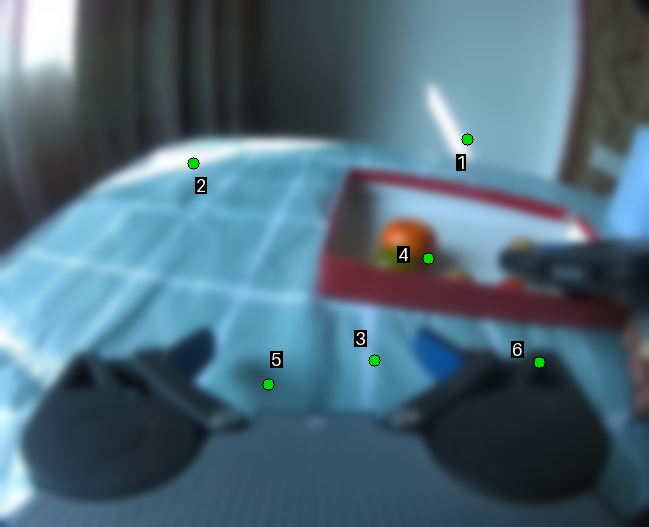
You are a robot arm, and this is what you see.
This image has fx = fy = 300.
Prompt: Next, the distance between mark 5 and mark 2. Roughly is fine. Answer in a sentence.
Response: From mark 5 to mark 2 it is 42cm.

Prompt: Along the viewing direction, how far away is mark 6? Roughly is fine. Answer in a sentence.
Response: The picture puts mark 6 at a depth of 8cm.

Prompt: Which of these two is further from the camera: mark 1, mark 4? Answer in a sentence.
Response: Looking at mark 1 and mark 4, the one further back is mark 1.

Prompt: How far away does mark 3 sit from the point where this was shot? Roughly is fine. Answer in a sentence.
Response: In camera coordinates, mark 3 has a depth of 16cm.

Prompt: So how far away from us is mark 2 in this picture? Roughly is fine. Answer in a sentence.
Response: The camera is separated from mark 2 by 45cm.

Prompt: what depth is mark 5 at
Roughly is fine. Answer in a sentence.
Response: The estimated depth of mark 5 from the camera is 15cm.

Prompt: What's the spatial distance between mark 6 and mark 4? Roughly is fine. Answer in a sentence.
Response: The distance separating mark 6 and mark 4 is roughly 15cm.

